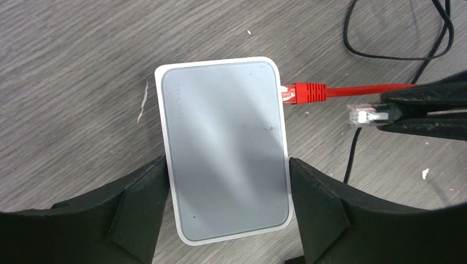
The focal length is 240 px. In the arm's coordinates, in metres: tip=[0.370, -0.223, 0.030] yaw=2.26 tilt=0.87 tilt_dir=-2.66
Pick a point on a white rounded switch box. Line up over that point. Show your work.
White rounded switch box: at (223, 154)
Spot straight below the gripper: (229, 161)
Offset right in the image ≈ -0.006 m
Offset up in the image ≈ 0.006 m
Image right, in the arm's axes = (cos(yaw), sin(yaw)) = (cos(2.26), sin(2.26)) = (-0.636, 0.772)
Image up, in the arm's axes = (-sin(yaw), cos(yaw)) = (-0.772, -0.636)
Move = offset right * image right + offset up * image up = -0.006 * (-0.636, 0.772) + 0.006 * (-0.772, -0.636) = (-0.001, -0.008) m
Target = tip + move = (0.370, -0.223) + (-0.001, -0.008) = (0.369, -0.231) m
Distance to move = sqrt((-0.001)^2 + (-0.008)^2) = 0.008 m
Lined up before moving (within 0.02 m)? 0.008 < 0.02, so yes
